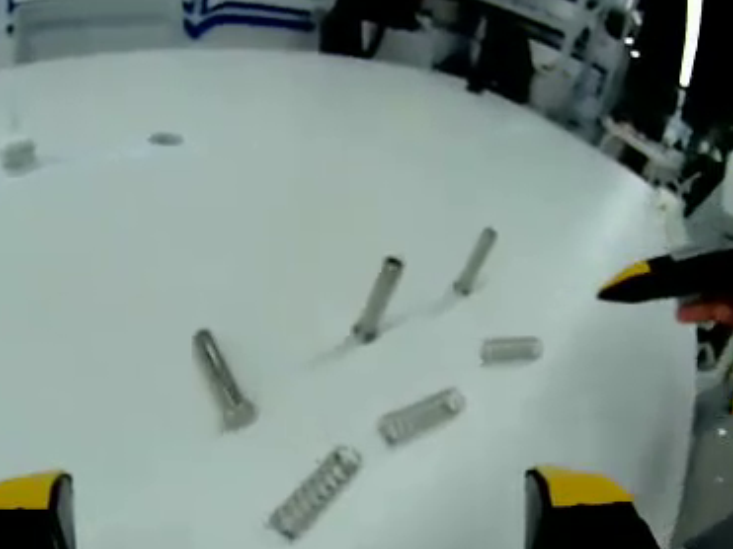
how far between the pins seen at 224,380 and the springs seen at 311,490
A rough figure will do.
0.07 meters
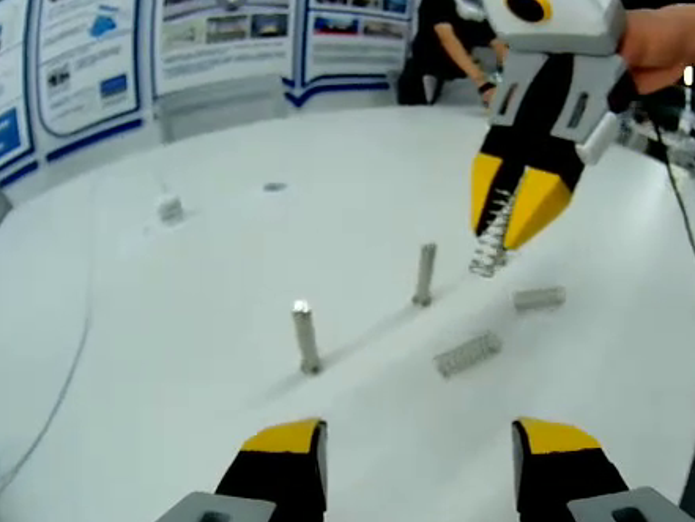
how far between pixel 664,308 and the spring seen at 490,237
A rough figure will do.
0.29 meters
